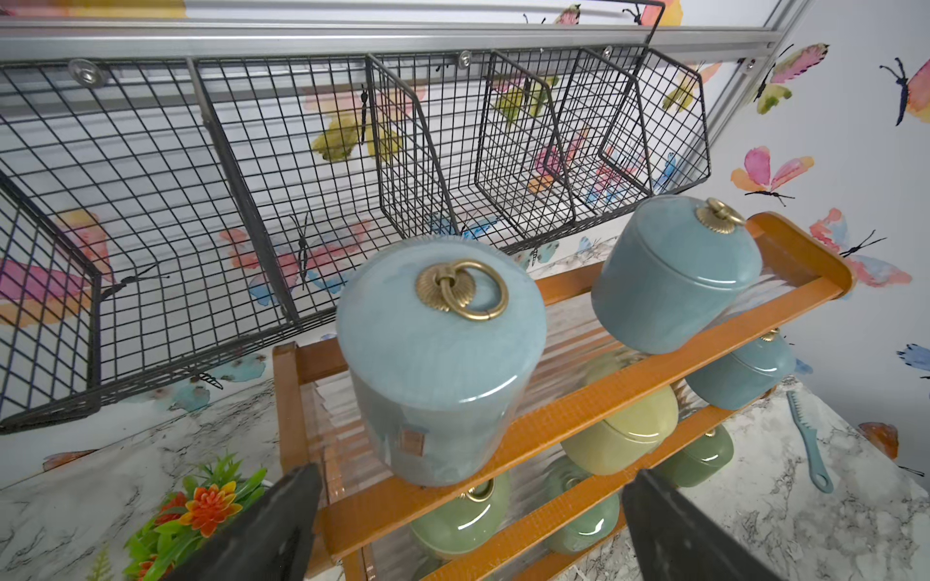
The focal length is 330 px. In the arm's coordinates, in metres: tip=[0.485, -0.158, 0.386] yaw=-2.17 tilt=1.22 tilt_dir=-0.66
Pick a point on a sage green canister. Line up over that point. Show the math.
Sage green canister: at (705, 454)
Going straight down, the gripper lands at: (438, 550)
Error right in the picture ≈ 0.326 m
Error up in the picture ≈ 0.105 m
Picture right, in the arm's axes = (cos(yaw), sin(yaw)) = (cos(-2.17), sin(-2.17)) = (-0.564, -0.826)
Picture up, in the arm's axes = (-sin(yaw), cos(yaw)) = (0.826, -0.564)
Move = error right * picture right + error up * picture up = 0.326 * (-0.564, -0.826) + 0.105 * (0.826, -0.564) = (-0.097, -0.328) m
Target = tip + move = (0.485, -0.158) + (-0.097, -0.328) = (0.388, -0.486) m
Length of the move = sqrt((-0.097)^2 + (-0.328)^2) = 0.342 m
Lined up before the move (within 0.02 m)? 0.342 >= 0.02, so no
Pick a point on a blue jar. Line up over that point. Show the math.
Blue jar: at (747, 372)
Going straight down, the gripper lands at: (438, 550)
Error right in the picture ≈ 0.302 m
Error up in the picture ≈ 0.140 m
Picture right, in the arm's axes = (cos(yaw), sin(yaw)) = (cos(-2.17), sin(-2.17)) = (-0.564, -0.826)
Picture up, in the arm's axes = (-sin(yaw), cos(yaw)) = (0.826, -0.564)
Move = error right * picture right + error up * picture up = 0.302 * (-0.564, -0.826) + 0.140 * (0.826, -0.564) = (-0.055, -0.328) m
Target = tip + move = (0.485, -0.158) + (-0.055, -0.328) = (0.430, -0.486) m
Length of the move = sqrt((-0.055)^2 + (-0.328)^2) = 0.333 m
Lined up before the move (within 0.02 m)? 0.333 >= 0.02, so no
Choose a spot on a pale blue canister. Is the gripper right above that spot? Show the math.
Pale blue canister: at (683, 261)
Going straight down, the gripper lands at: (438, 550)
Error right in the picture ≈ 0.123 m
Error up in the picture ≈ 0.109 m
Picture right, in the arm's axes = (cos(yaw), sin(yaw)) = (cos(-2.17), sin(-2.17)) = (-0.564, -0.826)
Picture up, in the arm's axes = (-sin(yaw), cos(yaw)) = (0.826, -0.564)
Move = error right * picture right + error up * picture up = 0.123 * (-0.564, -0.826) + 0.109 * (0.826, -0.564) = (0.021, -0.163) m
Target = tip + move = (0.485, -0.158) + (0.021, -0.163) = (0.506, -0.321) m
Length of the move = sqrt(0.021^2 + (-0.163)^2) = 0.164 m
Lined up (within 0.02 m)? 0.164 >= 0.02, so no
